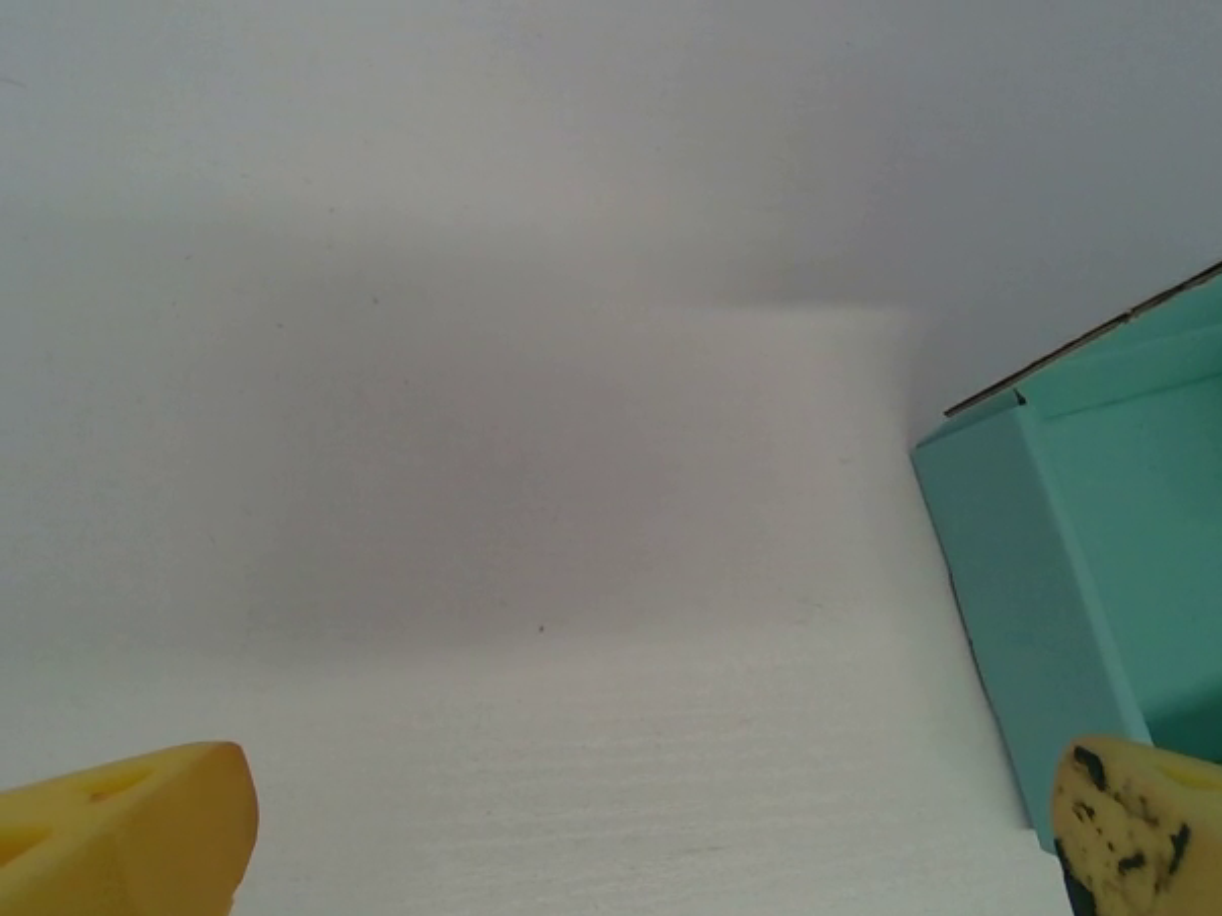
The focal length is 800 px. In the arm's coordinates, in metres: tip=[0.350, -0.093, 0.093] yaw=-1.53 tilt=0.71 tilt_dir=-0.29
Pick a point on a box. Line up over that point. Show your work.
Box: pixel (1109, 495)
Spot straight below the gripper: (554, 721)
Offset right in the picture ~ 0.148 m
Offset up in the picture ~ 0.055 m
Picture right, in the arm's axes = (cos(yaw), sin(yaw)) = (cos(-1.53), sin(-1.53)) = (0.041, -0.999)
Picture up, in the arm's axes = (-sin(yaw), cos(yaw)) = (0.999, 0.041)
Move = offset right * picture right + offset up * picture up = 0.148 * (0.041, -0.999) + 0.055 * (0.999, 0.041) = (0.061, -0.146) m
New position = tip + move = (0.350, -0.093) + (0.061, -0.146) = (0.411, -0.239) m
Distance to move = sqrt(0.061**2 + (-0.146)**2) = 0.158 m
Lined up before moving (within 0.02 m)? 0.158 >= 0.02, so no
